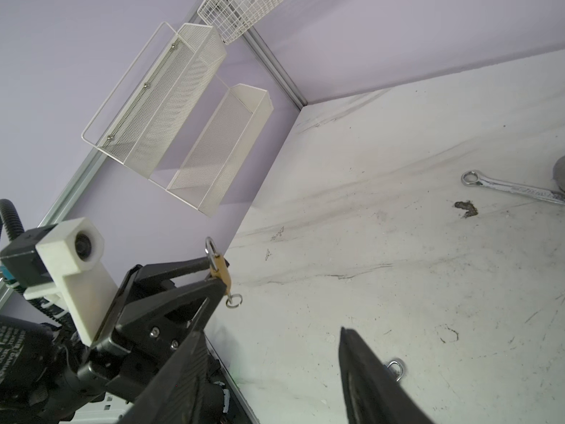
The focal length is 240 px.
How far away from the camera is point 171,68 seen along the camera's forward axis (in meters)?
0.558

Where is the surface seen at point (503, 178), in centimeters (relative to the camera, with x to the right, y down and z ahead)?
(31.2, -4.5, 36.0)

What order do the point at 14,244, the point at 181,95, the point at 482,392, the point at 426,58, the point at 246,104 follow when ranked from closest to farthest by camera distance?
the point at 14,244, the point at 482,392, the point at 181,95, the point at 426,58, the point at 246,104

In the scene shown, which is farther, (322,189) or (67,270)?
(322,189)

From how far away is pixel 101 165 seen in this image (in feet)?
1.697

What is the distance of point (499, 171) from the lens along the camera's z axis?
14.44 inches

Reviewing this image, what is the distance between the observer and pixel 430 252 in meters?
0.375

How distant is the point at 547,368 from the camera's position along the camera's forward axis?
0.864 feet

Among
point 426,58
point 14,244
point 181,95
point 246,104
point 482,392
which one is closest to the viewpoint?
point 14,244

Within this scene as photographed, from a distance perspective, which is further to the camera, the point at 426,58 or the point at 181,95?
the point at 426,58

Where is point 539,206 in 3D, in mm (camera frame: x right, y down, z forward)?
(321, -8, 323)

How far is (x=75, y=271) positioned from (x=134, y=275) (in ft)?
0.202

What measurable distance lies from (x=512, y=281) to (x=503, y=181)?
0.132 m

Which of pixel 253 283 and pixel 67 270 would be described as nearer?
pixel 67 270

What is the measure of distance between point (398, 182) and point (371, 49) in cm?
32.1

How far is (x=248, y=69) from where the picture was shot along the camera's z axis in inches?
28.23

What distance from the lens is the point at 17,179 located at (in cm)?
44.7

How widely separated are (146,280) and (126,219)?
1.497ft

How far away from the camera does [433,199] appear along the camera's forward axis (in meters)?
0.408

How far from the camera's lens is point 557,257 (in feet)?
0.960

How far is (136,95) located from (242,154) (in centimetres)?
27.0

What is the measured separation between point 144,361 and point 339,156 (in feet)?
1.742

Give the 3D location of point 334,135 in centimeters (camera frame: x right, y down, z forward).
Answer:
(13.4, -18.9, 64.3)
